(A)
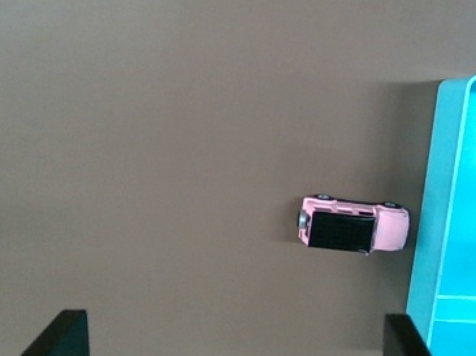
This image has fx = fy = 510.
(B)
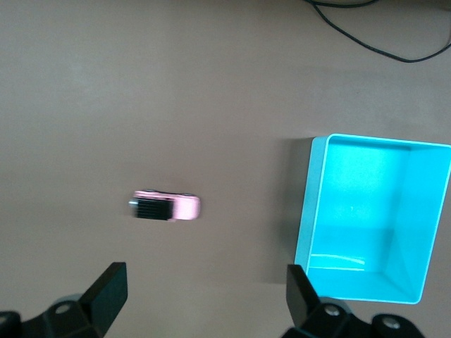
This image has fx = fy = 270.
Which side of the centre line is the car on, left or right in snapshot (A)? Right
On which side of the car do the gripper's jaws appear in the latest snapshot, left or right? Right
